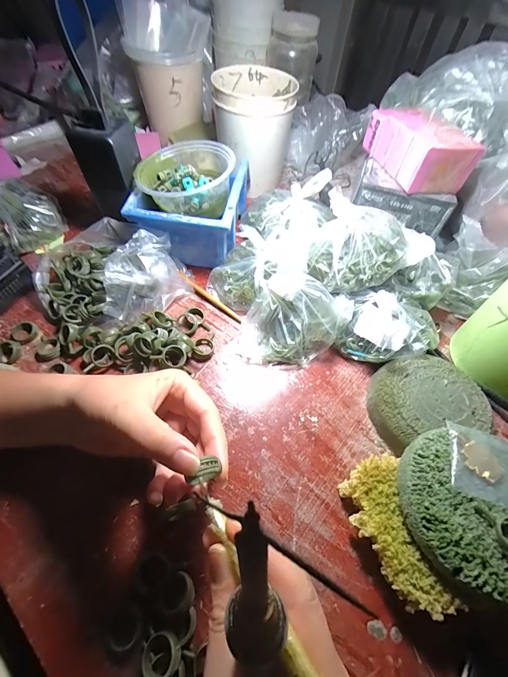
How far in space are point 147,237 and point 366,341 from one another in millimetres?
260

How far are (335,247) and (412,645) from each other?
0.327m

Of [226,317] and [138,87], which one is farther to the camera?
[138,87]

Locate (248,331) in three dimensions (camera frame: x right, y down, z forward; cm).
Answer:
(-0.7, -0.8, 31.9)

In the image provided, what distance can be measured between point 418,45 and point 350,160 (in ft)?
2.304

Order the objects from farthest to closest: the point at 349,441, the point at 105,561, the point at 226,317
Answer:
the point at 226,317
the point at 349,441
the point at 105,561

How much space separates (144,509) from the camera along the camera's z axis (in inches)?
9.16

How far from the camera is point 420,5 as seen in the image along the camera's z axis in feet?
2.683

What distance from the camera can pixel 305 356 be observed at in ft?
1.027

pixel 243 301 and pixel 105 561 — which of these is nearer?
pixel 105 561

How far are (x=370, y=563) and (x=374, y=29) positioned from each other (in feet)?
4.552

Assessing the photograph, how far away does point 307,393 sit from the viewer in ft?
0.968

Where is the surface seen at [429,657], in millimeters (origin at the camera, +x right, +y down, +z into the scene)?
(121, 220, 196)

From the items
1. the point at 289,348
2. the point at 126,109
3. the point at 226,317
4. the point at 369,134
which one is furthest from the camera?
the point at 126,109

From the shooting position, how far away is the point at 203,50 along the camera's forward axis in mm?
468

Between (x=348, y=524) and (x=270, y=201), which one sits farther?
(x=270, y=201)

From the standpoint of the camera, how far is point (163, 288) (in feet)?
1.069

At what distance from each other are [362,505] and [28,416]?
0.852ft

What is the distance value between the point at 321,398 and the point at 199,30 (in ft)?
1.862

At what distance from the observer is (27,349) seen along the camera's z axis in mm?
301

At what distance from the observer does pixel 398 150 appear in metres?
0.341

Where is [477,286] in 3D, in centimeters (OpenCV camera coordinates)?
(26.6, -6.2, 33.6)

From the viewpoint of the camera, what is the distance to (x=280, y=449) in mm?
263
